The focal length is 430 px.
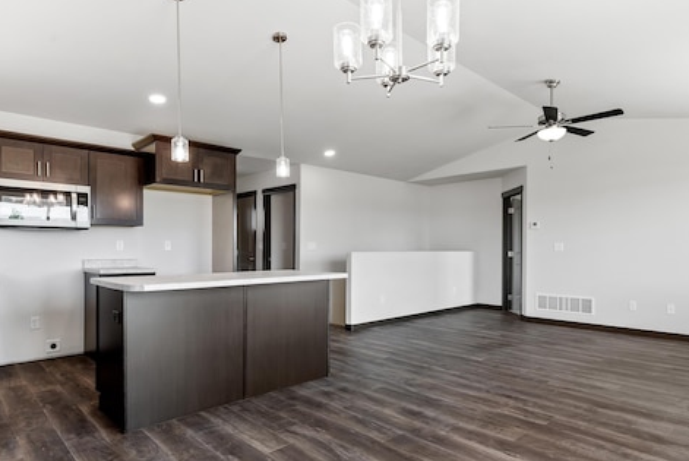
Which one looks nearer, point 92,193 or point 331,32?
point 331,32

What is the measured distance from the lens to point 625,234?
565 cm

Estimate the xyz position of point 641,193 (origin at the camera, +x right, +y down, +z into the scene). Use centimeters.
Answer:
(381, -46, 556)

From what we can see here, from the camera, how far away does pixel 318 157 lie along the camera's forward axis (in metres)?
6.35

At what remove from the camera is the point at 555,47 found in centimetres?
349

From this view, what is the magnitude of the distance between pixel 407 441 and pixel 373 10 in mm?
2295

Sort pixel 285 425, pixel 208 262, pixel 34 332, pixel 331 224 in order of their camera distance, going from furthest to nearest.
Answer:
pixel 331 224, pixel 208 262, pixel 34 332, pixel 285 425

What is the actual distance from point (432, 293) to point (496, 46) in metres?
4.30

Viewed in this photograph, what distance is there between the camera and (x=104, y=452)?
234 cm

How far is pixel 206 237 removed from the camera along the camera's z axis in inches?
226

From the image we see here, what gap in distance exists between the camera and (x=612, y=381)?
3598 mm

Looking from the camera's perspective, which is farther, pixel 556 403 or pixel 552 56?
pixel 552 56

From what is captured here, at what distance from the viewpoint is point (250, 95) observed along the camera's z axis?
431 cm

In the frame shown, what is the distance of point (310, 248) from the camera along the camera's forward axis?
6.59m

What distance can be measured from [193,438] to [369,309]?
3.72m

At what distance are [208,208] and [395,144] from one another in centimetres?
275

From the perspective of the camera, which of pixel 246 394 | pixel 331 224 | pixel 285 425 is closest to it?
pixel 285 425

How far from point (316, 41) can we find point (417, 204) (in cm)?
535

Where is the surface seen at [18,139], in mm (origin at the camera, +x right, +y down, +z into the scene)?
(-3015, -826, 4098)

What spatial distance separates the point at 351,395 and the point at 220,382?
0.99 metres

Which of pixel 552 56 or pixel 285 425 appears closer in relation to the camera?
pixel 285 425

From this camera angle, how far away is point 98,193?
457 cm

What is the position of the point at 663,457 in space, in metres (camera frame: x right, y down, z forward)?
(1.74, 1.24, 2.27)
